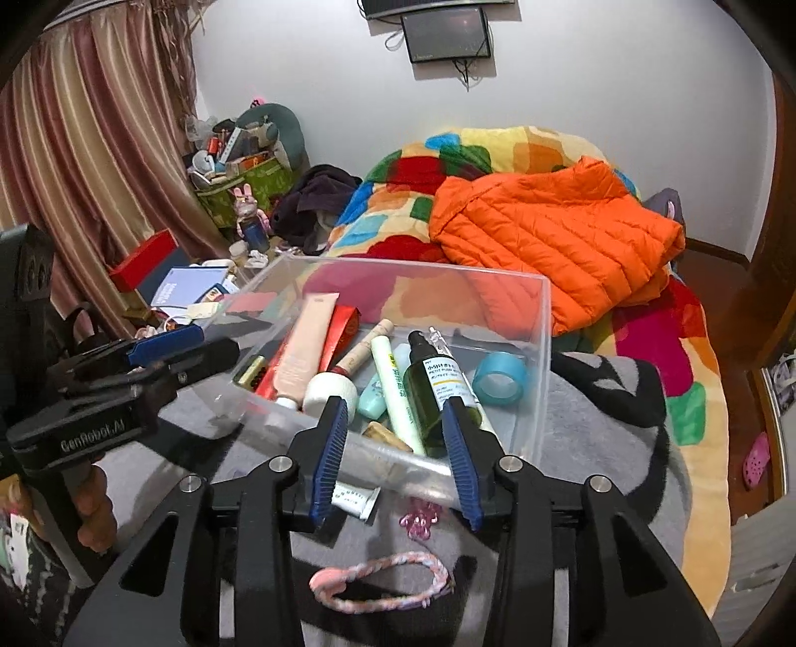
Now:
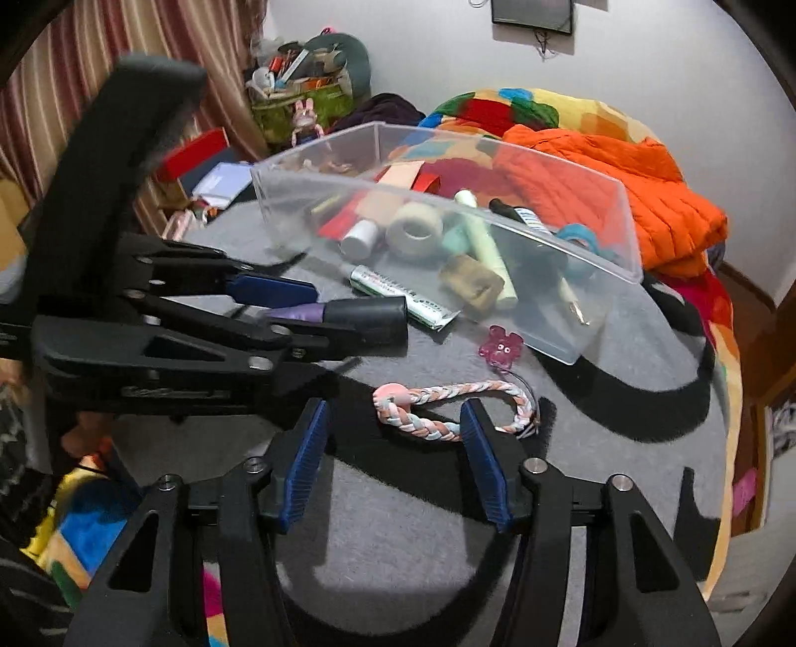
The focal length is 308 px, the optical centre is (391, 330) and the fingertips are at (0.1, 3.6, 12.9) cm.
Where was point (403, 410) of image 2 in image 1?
[334, 594]
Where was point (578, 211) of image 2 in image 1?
[509, 311]
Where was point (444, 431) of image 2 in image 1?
[367, 608]
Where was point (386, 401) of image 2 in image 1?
[319, 590]
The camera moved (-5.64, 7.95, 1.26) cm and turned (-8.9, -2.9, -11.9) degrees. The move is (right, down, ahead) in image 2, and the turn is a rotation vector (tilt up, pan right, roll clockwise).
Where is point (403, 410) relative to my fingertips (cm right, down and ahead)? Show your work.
Same point in image 1: (334, 594)
Lens distortion: too large to triangulate
Depth ≈ 12.3 cm
Right of the camera = (x - centre x) · depth / focal length = (403 - 391) · 12.3 / 308 = 0.5 cm
Down from the camera = (y - centre y) · depth / focal length = (410 - 330) · 12.3 / 308 = 3.2 cm
Offset = (right, down, depth) - fingertips = (0.5, 3.2, 12.3) - (0.1, 3.6, 12.9) = (0.4, -0.4, -0.6) cm
Would the fingertips close on that exact spot? yes
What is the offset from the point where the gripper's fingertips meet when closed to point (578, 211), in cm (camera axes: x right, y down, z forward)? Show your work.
Same point in image 1: (509, 311)
Lens distortion: too large to triangulate
Depth ≈ 22.3 cm
Right of the camera ≈ 16.7 cm
Down from the camera ≈ -10.7 cm
Offset = (right, down, depth) - fingertips = (16.7, -10.7, 22.3) - (0.1, 3.6, 12.9) = (16.6, -14.3, 9.4) cm
Would the fingertips close on that exact spot? no
